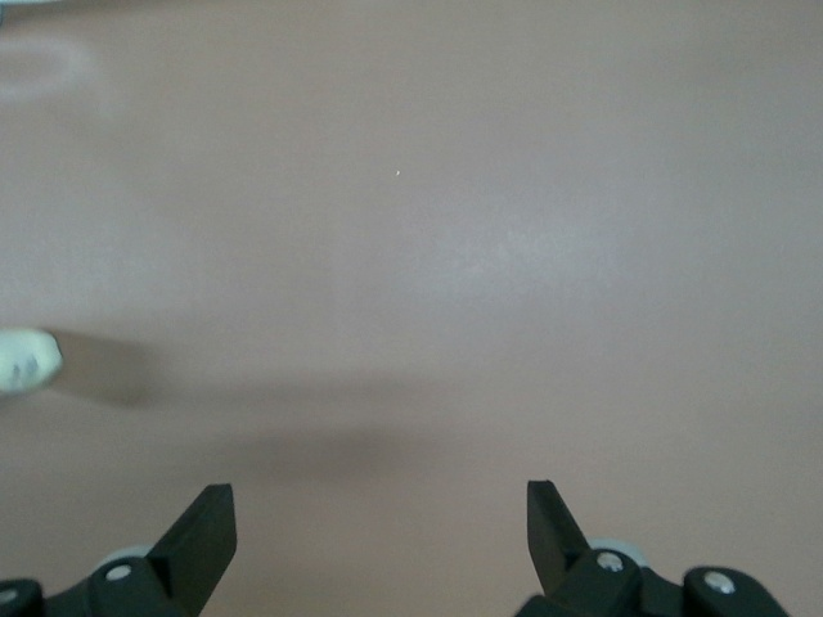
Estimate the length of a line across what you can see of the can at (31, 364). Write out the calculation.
Physical span ≈ 7.2 cm
Opposite edges: (31, 329), (31, 391)
Apparent span = 391 - 329 = 62 px
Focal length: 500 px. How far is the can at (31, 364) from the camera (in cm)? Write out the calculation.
Depth = focal length × physical span / apparent span = 500 × 7.2 / 62 = 58.1 cm
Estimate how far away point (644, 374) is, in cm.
57.9
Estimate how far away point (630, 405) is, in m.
0.58
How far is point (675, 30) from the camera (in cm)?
57.7
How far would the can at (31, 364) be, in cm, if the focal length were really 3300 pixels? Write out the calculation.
Depth = focal length × physical span / apparent span = 3300 × 7.2 / 62 = 383.2 cm
